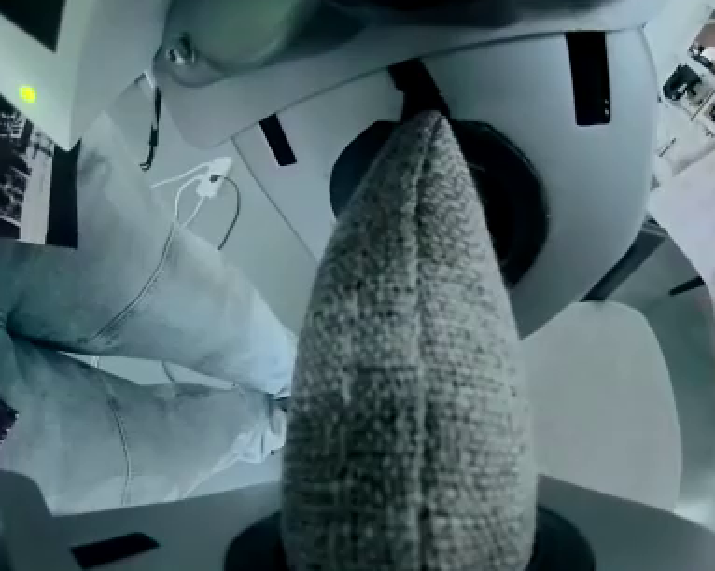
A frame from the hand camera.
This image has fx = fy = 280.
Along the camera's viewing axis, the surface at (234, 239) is 111.7 centimeters out.
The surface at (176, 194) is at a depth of 125.6 centimeters.
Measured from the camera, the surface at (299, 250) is 106.0 centimeters away.
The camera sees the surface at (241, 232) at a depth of 112.7 centimeters.
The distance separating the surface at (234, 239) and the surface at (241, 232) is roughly 4.1 centimeters.
